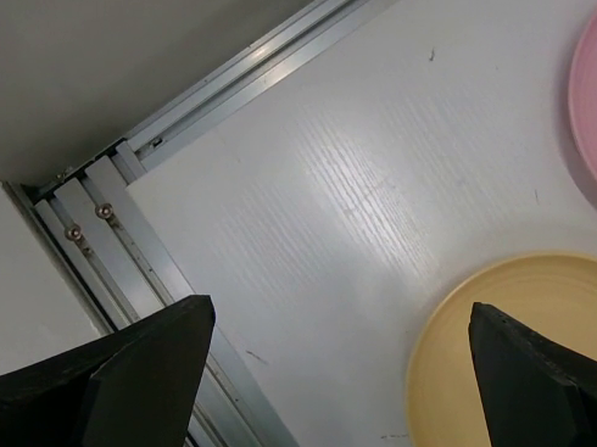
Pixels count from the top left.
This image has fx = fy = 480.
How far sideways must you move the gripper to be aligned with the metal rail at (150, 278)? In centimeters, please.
About 15.0 cm left.
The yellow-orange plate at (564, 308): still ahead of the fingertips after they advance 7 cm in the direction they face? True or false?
true
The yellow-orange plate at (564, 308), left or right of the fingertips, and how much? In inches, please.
6.0 in right, more or less.
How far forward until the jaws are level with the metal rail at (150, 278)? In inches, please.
About 5.2 in, forward only.
